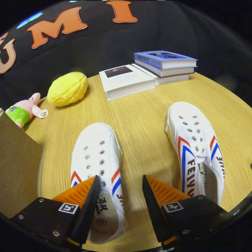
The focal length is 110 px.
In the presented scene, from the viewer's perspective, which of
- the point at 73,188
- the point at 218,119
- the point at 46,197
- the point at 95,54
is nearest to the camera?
the point at 73,188

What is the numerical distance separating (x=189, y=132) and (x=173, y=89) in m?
0.23

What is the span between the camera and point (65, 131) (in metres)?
0.27

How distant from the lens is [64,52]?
0.46 metres

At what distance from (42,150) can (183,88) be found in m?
0.46

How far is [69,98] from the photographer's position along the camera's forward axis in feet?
1.07

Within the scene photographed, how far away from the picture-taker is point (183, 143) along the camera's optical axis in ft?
0.48

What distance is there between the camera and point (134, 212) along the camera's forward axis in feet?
0.40

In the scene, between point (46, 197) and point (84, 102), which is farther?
point (84, 102)

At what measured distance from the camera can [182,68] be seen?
0.31 m

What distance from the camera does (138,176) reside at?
167 mm

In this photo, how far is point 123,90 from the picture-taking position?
12.88 inches

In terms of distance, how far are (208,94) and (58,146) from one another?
465 millimetres

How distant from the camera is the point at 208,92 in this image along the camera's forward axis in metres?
0.30

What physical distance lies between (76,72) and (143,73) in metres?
0.25

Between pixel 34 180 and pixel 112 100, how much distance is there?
31.9cm

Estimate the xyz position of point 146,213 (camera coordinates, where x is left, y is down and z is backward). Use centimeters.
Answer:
(-3.2, 14.6, -11.9)

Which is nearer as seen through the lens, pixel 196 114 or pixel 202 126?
pixel 202 126

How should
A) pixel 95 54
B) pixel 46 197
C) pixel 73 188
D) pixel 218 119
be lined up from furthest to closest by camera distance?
pixel 95 54
pixel 218 119
pixel 46 197
pixel 73 188

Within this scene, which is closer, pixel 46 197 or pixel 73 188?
pixel 73 188

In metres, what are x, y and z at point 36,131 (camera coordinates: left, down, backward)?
(0.300, 0.019, -0.303)

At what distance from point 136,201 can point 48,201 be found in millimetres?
128

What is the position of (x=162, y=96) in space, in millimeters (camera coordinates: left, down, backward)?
(-106, -96, -307)
